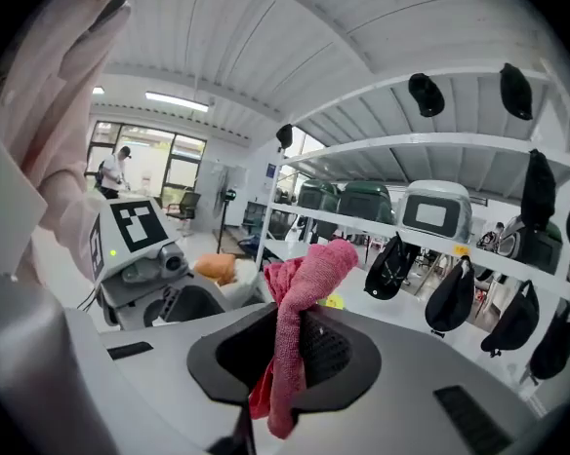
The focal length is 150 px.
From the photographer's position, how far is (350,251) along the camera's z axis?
106mm

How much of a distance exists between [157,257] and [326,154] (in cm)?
99.8

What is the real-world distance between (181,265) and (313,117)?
1.44 m

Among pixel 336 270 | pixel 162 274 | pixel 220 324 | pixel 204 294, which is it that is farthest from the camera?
pixel 204 294

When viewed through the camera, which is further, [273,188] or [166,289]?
[273,188]

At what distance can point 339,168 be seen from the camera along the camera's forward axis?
3.777ft

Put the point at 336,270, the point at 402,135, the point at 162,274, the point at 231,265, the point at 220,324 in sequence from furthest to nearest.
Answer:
the point at 231,265 → the point at 402,135 → the point at 162,274 → the point at 336,270 → the point at 220,324

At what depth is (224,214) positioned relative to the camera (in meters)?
2.16

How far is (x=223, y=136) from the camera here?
3722mm

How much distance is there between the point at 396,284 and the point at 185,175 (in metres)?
4.70

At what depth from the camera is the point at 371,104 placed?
0.76 m

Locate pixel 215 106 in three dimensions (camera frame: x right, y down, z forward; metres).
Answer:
(-1.518, -2.643, 2.539)

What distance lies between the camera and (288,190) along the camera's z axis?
515.7 centimetres

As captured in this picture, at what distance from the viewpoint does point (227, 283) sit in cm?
108.2

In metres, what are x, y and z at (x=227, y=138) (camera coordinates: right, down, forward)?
(-1.658, -2.590, 3.799)

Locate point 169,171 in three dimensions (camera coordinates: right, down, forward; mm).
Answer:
(-3090, -1507, 3256)

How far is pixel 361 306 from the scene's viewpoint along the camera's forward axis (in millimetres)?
598

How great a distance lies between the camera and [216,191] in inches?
148.09

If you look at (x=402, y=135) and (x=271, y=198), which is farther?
(x=271, y=198)

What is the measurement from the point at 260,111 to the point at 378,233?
9.943 ft

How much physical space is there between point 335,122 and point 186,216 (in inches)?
124.59

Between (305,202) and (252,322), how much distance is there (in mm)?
1113

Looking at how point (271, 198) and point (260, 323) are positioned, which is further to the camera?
point (271, 198)
